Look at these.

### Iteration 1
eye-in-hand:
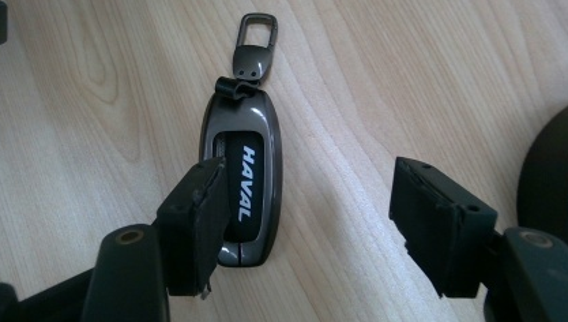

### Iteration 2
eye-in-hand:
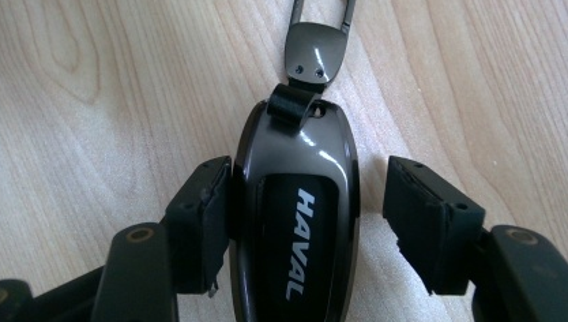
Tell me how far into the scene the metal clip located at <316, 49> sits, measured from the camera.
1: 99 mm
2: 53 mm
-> 1: 99 mm
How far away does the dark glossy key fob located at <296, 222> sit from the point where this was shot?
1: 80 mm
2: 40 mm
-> 1: 80 mm
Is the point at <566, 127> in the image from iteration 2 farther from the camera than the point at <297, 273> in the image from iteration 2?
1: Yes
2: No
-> 1: Yes
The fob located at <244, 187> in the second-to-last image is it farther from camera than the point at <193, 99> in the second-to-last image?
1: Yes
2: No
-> 2: No
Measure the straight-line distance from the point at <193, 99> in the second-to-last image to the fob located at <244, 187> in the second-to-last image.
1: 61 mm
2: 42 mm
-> 1: 61 mm
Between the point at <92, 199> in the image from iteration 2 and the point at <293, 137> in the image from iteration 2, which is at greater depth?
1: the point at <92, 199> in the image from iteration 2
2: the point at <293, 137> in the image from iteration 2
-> 1: the point at <92, 199> in the image from iteration 2
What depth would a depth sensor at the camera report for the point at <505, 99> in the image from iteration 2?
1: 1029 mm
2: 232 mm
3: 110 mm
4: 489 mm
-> 3: 110 mm
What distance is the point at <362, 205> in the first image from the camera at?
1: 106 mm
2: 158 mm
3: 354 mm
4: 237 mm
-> 2: 158 mm
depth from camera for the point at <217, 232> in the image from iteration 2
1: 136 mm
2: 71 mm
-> 2: 71 mm
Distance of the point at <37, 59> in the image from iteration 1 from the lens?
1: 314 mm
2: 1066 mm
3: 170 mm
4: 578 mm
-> 3: 170 mm
